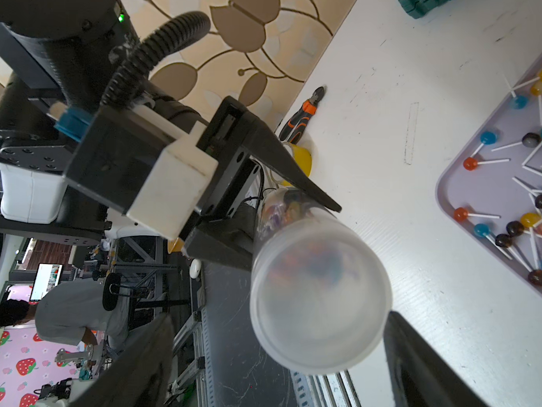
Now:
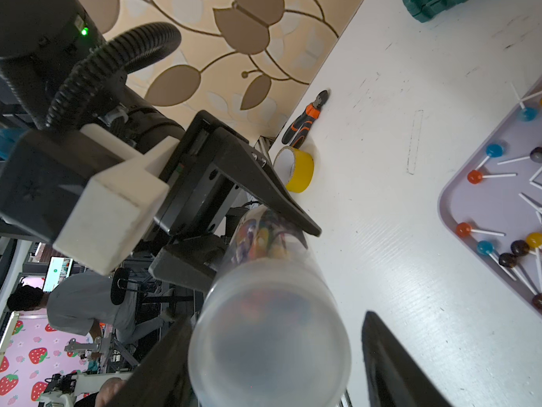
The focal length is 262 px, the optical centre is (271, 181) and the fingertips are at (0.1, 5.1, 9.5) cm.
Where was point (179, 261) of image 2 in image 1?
[211, 239]
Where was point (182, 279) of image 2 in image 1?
[215, 256]
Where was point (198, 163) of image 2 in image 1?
[227, 146]
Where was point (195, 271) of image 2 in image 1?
[226, 248]
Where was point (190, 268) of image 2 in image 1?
[222, 245]
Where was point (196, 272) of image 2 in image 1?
[227, 249]
